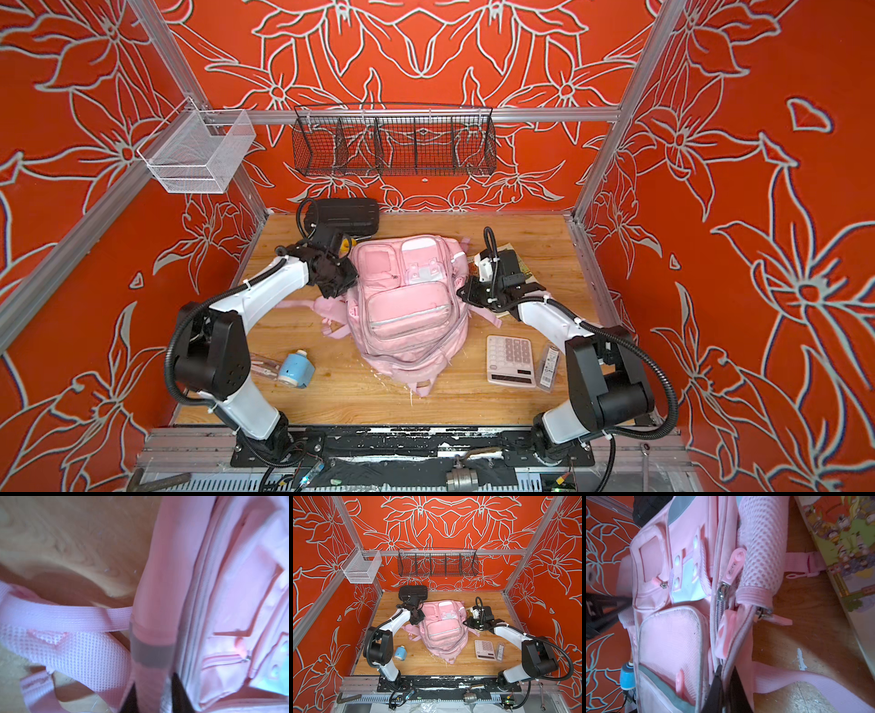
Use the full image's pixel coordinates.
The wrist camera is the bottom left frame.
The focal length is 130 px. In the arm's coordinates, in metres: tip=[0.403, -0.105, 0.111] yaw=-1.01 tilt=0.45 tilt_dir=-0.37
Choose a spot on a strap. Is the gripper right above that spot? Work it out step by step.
Strap: pixel (65, 619)
Spot straight below the gripper: (131, 632)
Error right in the image ≈ -0.069 m
Error up in the image ≈ 0.031 m
Image right, in the arm's axes = (cos(yaw), sin(yaw)) = (cos(-1.01), sin(-1.01)) = (0.532, -0.847)
Image up, in the arm's axes = (-sin(yaw), cos(yaw)) = (0.847, 0.532)
Move = error right · image right + error up · image up = -0.069 · (0.532, -0.847) + 0.031 · (0.847, 0.532) = (-0.010, 0.075) m
Target = tip + move = (0.403, -0.105) + (-0.010, 0.075) = (0.393, -0.030) m
Length of the move = √((-0.010)² + 0.075²) = 0.076 m
Lined up (within 0.02 m)? 0.076 ≥ 0.02, so no
